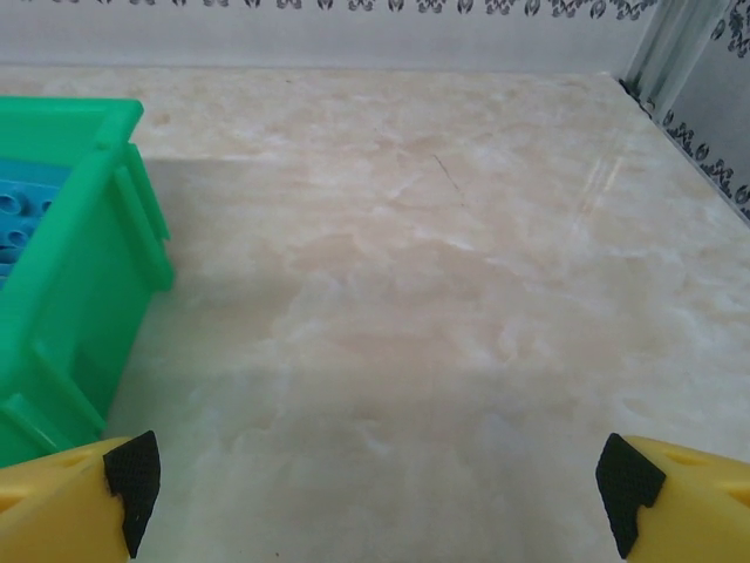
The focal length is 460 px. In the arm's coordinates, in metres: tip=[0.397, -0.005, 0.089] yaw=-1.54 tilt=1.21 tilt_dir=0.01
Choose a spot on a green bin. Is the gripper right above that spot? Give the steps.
Green bin: at (70, 294)
Going straight down, the gripper lands at: (369, 558)
Offset right in the picture ≈ -0.093 m
Offset up in the picture ≈ 0.057 m
Picture right, in the arm's axes = (cos(yaw), sin(yaw)) = (cos(-1.54), sin(-1.54)) = (0.031, -1.000)
Picture up, in the arm's axes = (-sin(yaw), cos(yaw)) = (1.000, 0.031)
Move = offset right * picture right + offset up * picture up = -0.093 * (0.031, -1.000) + 0.057 * (1.000, 0.031) = (0.054, 0.095) m
Target = tip + move = (0.397, -0.005) + (0.054, 0.095) = (0.451, 0.090) m
Distance to move = sqrt(0.054^2 + 0.095^2) = 0.109 m
Lined up (within 0.02 m)? 0.109 >= 0.02, so no
